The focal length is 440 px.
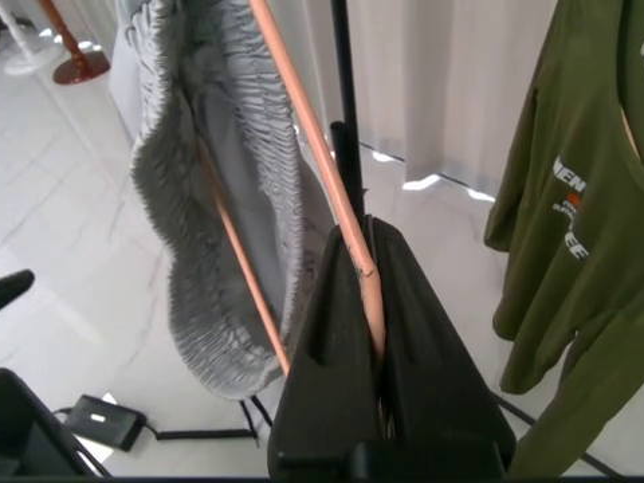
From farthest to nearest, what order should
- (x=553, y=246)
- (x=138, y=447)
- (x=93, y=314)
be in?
(x=93, y=314), (x=138, y=447), (x=553, y=246)

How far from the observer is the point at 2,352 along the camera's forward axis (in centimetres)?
139.6

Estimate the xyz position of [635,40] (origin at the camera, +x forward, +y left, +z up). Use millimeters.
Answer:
(373, -274, 175)

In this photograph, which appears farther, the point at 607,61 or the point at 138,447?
the point at 138,447

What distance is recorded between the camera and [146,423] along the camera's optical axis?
118.6cm

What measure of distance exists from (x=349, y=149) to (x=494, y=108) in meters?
0.79

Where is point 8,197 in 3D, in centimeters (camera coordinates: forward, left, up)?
(191.1, 138.3, 19.2)

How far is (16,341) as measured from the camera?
4.644 ft

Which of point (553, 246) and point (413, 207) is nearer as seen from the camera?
point (553, 246)

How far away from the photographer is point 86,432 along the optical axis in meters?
1.17

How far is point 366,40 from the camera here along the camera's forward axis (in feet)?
4.79

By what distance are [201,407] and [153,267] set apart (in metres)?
0.58

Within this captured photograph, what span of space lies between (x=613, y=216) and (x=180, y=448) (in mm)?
1123

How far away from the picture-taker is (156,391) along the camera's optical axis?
1.25 meters

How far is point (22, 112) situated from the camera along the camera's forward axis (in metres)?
2.40

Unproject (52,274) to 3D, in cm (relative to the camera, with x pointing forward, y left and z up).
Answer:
(158.8, 98.5, -12.0)

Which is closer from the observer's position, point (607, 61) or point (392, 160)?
point (607, 61)

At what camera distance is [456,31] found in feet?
4.12

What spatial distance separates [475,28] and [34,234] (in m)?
1.76

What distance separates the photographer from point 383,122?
1670 millimetres

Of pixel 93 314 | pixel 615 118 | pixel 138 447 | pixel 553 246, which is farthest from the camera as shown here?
pixel 93 314

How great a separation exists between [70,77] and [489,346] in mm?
2744

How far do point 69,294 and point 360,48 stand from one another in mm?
1328
